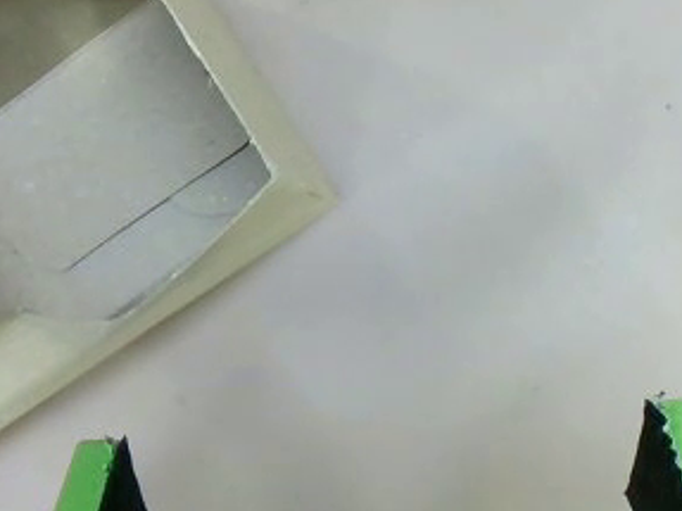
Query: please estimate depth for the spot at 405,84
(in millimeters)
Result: approx. 244 mm
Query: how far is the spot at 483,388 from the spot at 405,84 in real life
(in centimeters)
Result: approx. 8.9 cm
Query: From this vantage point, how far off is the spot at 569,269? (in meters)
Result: approx. 0.235 m
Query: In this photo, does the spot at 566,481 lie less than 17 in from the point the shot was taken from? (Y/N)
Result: Y
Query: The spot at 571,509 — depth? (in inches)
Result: approx. 9.2 in
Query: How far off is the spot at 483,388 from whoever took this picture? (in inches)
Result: approx. 9.4 in
